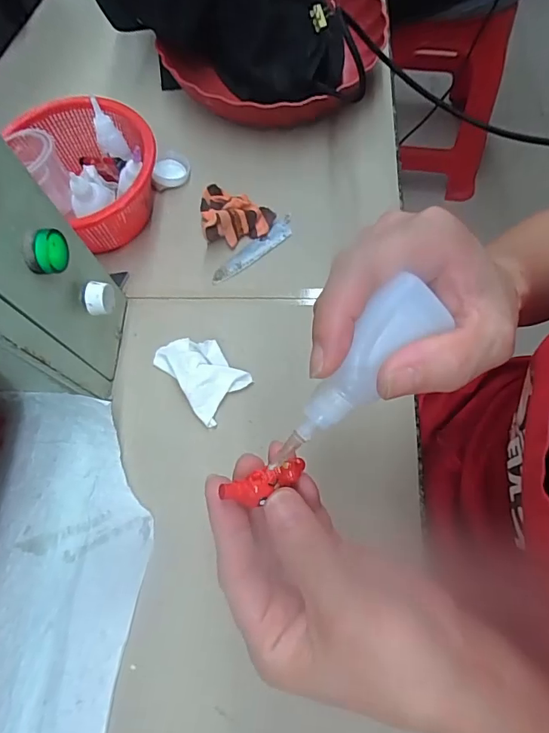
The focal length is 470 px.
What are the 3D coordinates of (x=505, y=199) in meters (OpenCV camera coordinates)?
(0.664, -0.473, 1.323)

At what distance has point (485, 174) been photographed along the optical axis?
1.26m

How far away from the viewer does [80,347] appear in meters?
0.38

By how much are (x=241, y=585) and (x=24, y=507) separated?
25.8cm

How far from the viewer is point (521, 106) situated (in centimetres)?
130.3

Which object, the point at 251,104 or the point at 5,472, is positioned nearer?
the point at 5,472

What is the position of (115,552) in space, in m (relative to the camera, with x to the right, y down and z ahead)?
(-0.122, 0.144, 0.368)

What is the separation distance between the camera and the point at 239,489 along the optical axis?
7.63 inches

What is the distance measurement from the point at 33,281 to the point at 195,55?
0.37 m

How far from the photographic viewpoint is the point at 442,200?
1.31 m

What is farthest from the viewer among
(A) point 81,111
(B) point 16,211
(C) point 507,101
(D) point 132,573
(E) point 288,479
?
(C) point 507,101

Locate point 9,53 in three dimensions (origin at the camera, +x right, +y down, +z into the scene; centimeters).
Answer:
(-34.5, -40.8, 63.7)

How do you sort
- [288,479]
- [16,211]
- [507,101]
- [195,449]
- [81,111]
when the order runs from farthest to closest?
[507,101], [81,111], [195,449], [16,211], [288,479]

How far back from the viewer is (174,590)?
0.36 meters

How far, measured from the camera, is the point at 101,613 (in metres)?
0.35

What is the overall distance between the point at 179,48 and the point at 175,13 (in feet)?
0.11

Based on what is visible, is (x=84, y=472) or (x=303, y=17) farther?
(x=303, y=17)

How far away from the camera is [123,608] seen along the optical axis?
0.36 m

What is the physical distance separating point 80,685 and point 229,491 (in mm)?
260

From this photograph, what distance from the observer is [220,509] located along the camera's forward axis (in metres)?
0.20

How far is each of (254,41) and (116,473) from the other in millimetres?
458

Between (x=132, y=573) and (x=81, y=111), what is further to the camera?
(x=81, y=111)

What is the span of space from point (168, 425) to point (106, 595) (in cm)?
14.0
